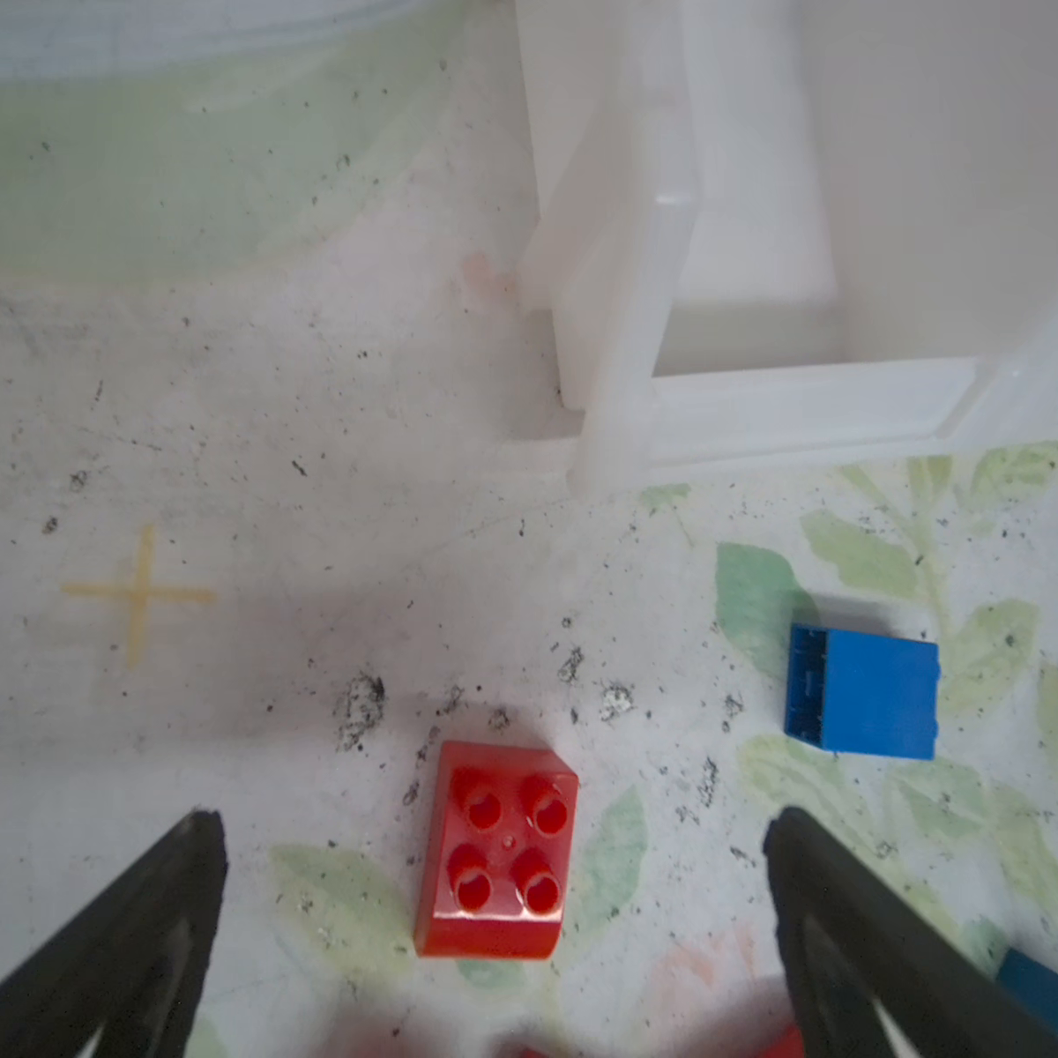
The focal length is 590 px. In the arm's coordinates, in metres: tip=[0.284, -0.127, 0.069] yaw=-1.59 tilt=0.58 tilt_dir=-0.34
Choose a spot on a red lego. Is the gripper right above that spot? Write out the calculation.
Red lego: at (494, 887)
Where the gripper would land: (466, 765)
Offset right in the image ~ 0.006 m
Offset up in the image ~ -0.025 m
Image right, in the arm's axes = (cos(yaw), sin(yaw)) = (cos(-1.59), sin(-1.59)) = (-0.019, -1.000)
Image up, in the arm's axes = (-sin(yaw), cos(yaw)) = (1.000, -0.019)
Move = offset right * image right + offset up * image up = 0.006 * (-0.019, -1.000) + (-0.025) * (1.000, -0.019) = (-0.025, -0.006) m
Target = tip + move = (0.284, -0.127) + (-0.025, -0.006) = (0.259, -0.133) m
Length of the move = sqrt((-0.025)**2 + (-0.006)**2) = 0.026 m
Lined up (within 0.02 m)? 0.026 >= 0.02, so no
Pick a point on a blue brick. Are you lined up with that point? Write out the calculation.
Blue brick: at (864, 681)
Where the gripper would land: (466, 765)
Offset right in the image ~ 0.112 m
Offset up in the image ~ 0.012 m
Image right, in the arm's axes = (cos(yaw), sin(yaw)) = (cos(-1.59), sin(-1.59)) = (-0.019, -1.000)
Image up, in the arm's axes = (-sin(yaw), cos(yaw)) = (1.000, -0.019)
Move = offset right * image right + offset up * image up = 0.112 * (-0.019, -1.000) + 0.012 * (1.000, -0.019) = (0.010, -0.112) m
Target = tip + move = (0.284, -0.127) + (0.010, -0.112) = (0.294, -0.239) m
Length of the move = sqrt(0.010**2 + (-0.112)**2) = 0.112 m
Lined up (within 0.02 m)? 0.112 >= 0.02, so no
